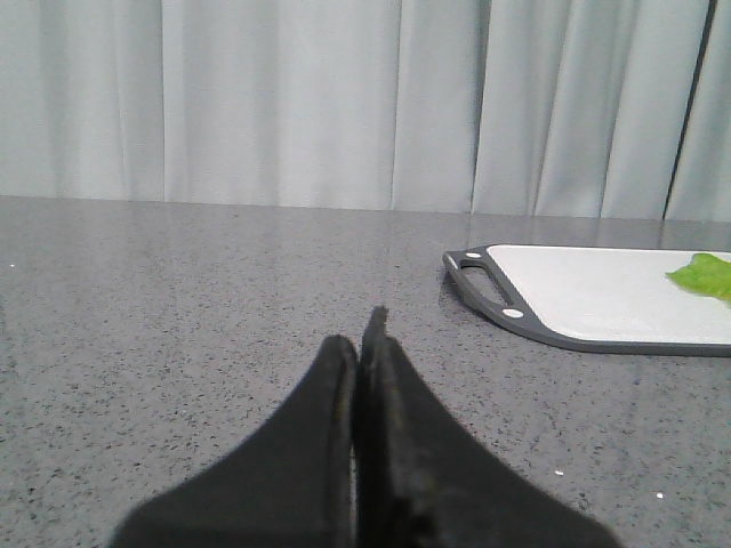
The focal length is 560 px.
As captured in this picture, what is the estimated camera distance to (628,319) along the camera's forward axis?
43.4 cm

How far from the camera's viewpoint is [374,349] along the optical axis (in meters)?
0.115

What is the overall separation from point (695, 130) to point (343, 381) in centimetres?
83.2

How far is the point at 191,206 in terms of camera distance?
77.1cm

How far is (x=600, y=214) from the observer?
2.665 ft

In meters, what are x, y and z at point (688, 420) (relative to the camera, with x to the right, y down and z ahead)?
(0.180, 0.096, 0.316)

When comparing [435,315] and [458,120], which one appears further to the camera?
[458,120]

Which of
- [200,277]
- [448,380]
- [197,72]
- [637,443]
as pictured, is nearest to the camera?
[637,443]

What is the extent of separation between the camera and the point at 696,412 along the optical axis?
0.324 m

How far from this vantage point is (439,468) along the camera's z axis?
7.1 centimetres

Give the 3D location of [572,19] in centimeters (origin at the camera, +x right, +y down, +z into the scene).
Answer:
(26.3, -29.1, 72.0)

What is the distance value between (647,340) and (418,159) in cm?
43.8

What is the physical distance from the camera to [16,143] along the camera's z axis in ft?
2.458

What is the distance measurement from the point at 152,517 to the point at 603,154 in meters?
0.830

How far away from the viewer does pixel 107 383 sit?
0.329 metres

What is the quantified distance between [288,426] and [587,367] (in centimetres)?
33.4

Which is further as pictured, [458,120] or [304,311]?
[458,120]

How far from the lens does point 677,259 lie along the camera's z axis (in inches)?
23.43

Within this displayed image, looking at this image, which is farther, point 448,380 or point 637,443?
point 448,380

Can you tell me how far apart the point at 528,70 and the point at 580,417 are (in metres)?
0.543

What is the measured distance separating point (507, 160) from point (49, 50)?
61.1 centimetres

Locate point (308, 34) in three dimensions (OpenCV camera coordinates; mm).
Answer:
(-73, -272, 717)

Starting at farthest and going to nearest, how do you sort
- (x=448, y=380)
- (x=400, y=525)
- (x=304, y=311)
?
(x=304, y=311) > (x=448, y=380) > (x=400, y=525)
